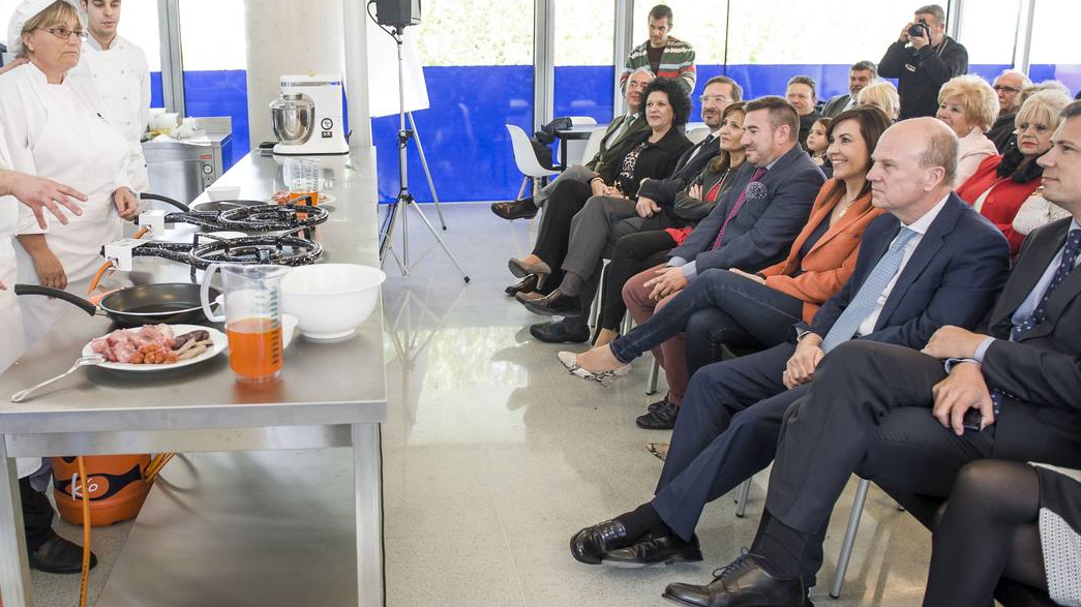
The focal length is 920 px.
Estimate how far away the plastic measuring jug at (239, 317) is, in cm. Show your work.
Endpoints: (244, 265), (244, 382)
Physical size: about 18.2 cm
Size in pixels = 382 - 265 = 117 px
Distance from the camera = focal length * physical size / size in pixels = 920 * 18.2 / 117 = 143.1 cm
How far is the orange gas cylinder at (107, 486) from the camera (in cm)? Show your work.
Endpoints: (51, 484), (152, 484)
Physical size: about 27.5 cm
Size in pixels = 152 - 51 = 101 px
Distance from the camera = focal length * physical size / size in pixels = 920 * 27.5 / 101 = 250.5 cm
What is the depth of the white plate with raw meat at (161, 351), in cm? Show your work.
Endpoints: (77, 360), (227, 344)
Physical size: about 24.7 cm
Size in pixels = sqrt((227 - 77)^2 + (360 - 344)^2) = 151 px
Distance from the camera = focal length * physical size / size in pixels = 920 * 24.7 / 151 = 150.5 cm
